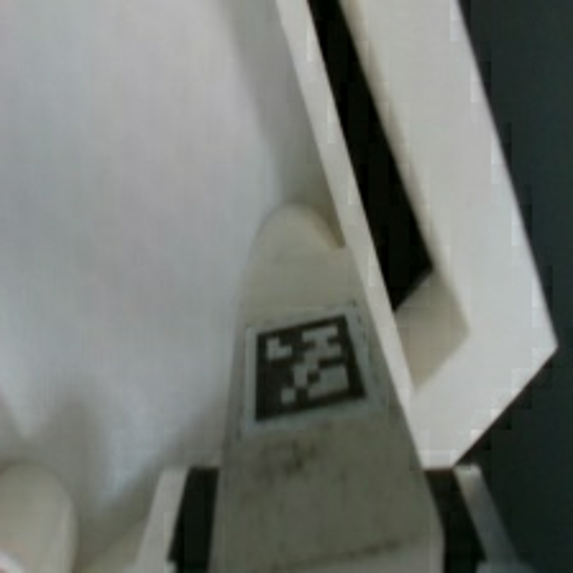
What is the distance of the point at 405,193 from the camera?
0.437 ft

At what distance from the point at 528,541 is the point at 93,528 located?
0.560ft

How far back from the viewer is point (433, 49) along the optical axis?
0.10 metres

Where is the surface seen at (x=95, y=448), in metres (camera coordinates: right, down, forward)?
(-0.065, 0.031, 0.135)

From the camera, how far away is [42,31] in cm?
11.6

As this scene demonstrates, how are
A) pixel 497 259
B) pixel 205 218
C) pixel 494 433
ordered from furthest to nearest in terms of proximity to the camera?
pixel 494 433 → pixel 205 218 → pixel 497 259

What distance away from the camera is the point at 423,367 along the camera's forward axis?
121 millimetres

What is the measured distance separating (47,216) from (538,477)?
0.620 feet

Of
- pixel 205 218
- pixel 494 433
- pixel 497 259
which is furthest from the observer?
pixel 494 433

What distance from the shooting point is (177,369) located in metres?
0.13

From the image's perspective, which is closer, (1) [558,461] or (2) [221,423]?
(2) [221,423]

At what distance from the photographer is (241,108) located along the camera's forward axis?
126 millimetres

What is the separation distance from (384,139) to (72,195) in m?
0.10

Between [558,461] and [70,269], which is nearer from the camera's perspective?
[70,269]

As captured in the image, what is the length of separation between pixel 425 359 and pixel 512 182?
0.05 metres

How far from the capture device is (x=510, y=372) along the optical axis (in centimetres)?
12.1

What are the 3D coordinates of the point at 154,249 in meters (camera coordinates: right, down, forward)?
(-0.045, -0.006, 0.133)

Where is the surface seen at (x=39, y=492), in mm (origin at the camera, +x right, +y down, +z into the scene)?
(-83, 39, 133)

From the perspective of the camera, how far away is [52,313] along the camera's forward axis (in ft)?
0.43

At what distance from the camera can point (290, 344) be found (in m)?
0.08

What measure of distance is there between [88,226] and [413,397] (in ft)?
0.35

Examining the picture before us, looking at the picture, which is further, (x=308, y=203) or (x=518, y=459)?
(x=518, y=459)

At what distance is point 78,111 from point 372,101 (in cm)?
8.7
